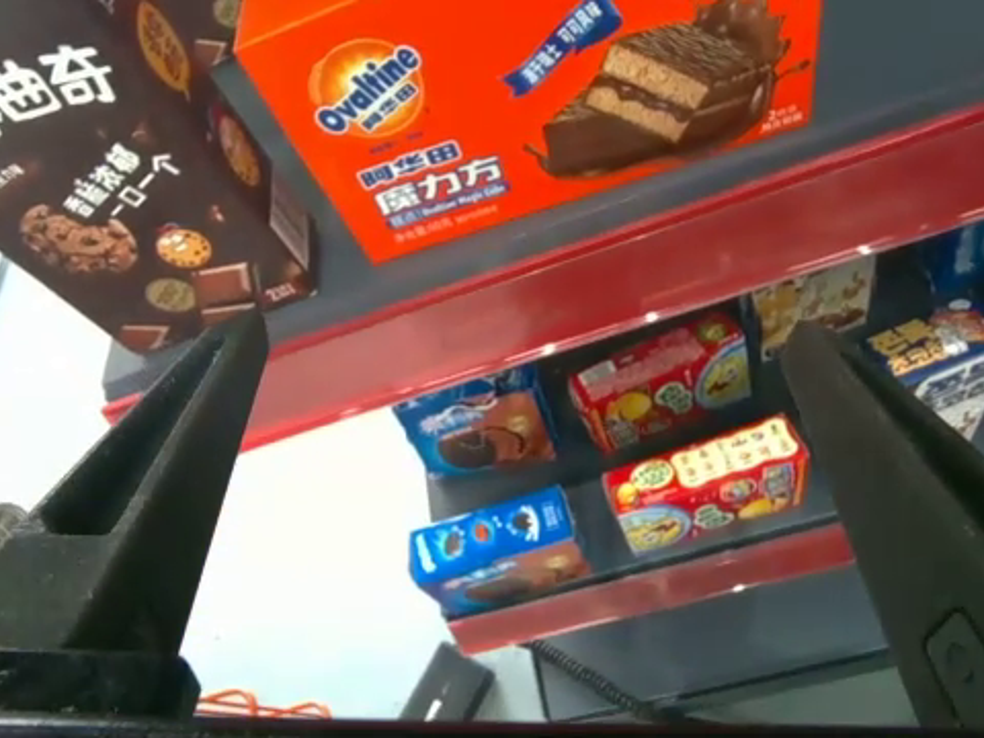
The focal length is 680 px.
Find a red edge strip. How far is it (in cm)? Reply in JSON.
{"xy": [884, 193], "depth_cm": 21.0}
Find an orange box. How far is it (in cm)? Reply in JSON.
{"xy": [468, 113], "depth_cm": 20.2}
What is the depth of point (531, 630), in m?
0.543
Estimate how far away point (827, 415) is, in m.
0.111
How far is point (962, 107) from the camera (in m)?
0.203
